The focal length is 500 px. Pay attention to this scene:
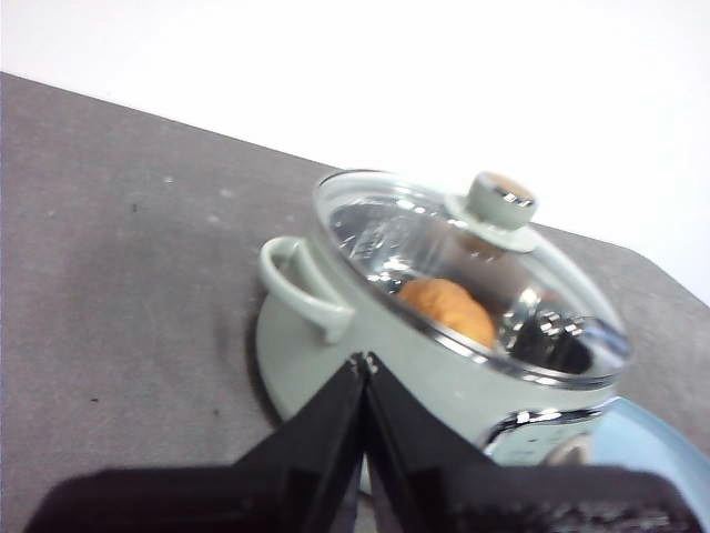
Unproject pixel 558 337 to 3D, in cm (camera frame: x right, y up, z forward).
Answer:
(14.9, -5.3, 38.7)

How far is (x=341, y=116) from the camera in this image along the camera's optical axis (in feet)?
2.643

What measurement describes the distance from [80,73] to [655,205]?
3.606 ft

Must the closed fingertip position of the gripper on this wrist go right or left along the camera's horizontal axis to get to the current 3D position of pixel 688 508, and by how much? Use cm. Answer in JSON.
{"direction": "right", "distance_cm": 3.5}

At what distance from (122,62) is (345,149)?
34.5 centimetres

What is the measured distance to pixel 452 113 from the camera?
852 millimetres

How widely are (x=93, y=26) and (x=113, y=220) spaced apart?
0.337m

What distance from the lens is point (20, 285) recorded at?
35.7cm

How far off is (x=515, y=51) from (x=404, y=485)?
0.864m

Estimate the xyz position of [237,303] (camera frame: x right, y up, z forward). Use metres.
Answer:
(-0.108, -0.032, 0.436)

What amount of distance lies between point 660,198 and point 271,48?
86.6 cm

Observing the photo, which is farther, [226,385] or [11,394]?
[226,385]

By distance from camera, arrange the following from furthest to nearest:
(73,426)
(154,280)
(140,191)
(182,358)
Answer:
(140,191) → (154,280) → (182,358) → (73,426)

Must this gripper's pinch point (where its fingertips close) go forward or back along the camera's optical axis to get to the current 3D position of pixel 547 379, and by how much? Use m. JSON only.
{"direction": "forward", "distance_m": 0.129}

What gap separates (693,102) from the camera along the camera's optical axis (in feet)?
3.138

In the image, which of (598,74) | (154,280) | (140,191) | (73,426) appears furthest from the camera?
(598,74)

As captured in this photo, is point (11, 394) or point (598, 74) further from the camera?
point (598, 74)

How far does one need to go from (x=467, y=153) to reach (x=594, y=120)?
24.3cm

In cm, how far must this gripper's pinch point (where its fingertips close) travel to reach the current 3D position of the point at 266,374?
21.5

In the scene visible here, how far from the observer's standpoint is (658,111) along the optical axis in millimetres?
947

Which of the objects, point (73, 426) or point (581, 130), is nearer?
point (73, 426)

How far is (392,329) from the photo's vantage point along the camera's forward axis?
260mm

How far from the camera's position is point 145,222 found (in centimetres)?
48.7

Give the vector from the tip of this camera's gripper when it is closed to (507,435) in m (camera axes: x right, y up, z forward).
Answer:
(0.075, -0.061, 0.130)

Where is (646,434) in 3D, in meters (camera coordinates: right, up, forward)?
(0.279, -0.165, 0.500)

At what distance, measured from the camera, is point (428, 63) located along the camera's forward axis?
79.1cm

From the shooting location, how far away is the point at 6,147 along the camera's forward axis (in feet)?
1.646
